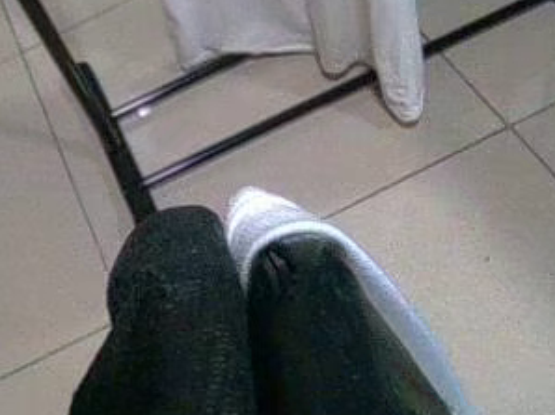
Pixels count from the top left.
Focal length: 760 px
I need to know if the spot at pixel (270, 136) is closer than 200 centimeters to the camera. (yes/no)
Yes.
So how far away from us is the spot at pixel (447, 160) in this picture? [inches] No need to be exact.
40 inches.
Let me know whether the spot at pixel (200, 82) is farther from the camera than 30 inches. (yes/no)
Yes.
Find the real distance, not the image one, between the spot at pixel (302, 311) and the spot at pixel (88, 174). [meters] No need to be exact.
1.04 meters.
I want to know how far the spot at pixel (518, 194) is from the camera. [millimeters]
990 millimeters.
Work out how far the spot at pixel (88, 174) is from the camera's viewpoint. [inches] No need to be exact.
42 inches.
